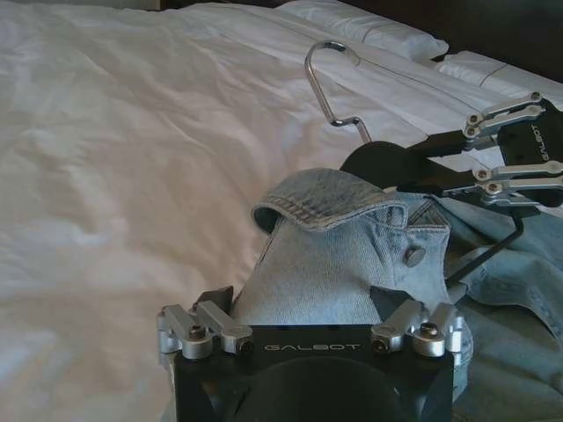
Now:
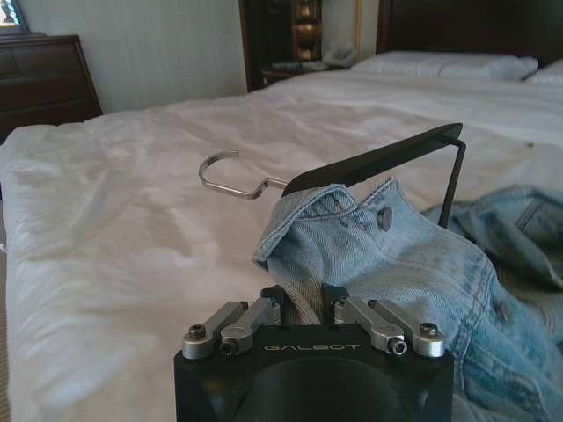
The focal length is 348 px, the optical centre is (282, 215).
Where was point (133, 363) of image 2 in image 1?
[27, 370]
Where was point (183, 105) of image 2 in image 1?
[79, 12]
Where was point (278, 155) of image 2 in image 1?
[197, 109]
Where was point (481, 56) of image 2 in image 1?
[404, 27]
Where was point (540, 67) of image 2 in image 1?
[449, 52]
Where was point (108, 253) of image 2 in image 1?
out of view
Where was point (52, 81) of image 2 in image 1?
out of view
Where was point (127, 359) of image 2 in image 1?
[20, 365]
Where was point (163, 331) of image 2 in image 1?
[63, 328]
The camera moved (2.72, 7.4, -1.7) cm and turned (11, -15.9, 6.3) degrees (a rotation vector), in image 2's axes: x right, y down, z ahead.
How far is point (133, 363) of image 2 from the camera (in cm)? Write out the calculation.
Same point in image 1: (27, 370)
Lens distortion: small
With the camera's turn undone = (27, 370) rotated by (-11, 15.9, -6.3) degrees = (155, 450)
Parallax in y = 450 - 363 = 87 px
Pixels from centre = 450 - 215 = 235 px
Depth = (focal length × move down - pixels from centre × move ahead) / parallax = (348 × 7.4 - 235 × (-1.7)) / 87 = (2575.2 - (-399.5)) / 87 = 2974.7 / 87 = 34.2 cm
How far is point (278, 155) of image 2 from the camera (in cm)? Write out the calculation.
Same point in image 1: (197, 109)
Lens distortion: small
With the camera's turn undone = (197, 109) rotated by (-11, 15.9, -6.3) degrees = (290, 185)
Parallax in y = 185 - 155 = 30 px
Pixels from centre = 185 - 215 = -30 px
Depth = (focal length × move down - pixels from centre × move ahead) / parallax = (348 × 7.4 - (-30) × (-1.7)) / 30 = (2575.2 - 51) / 30 = 2524.2 / 30 = 84.1 cm
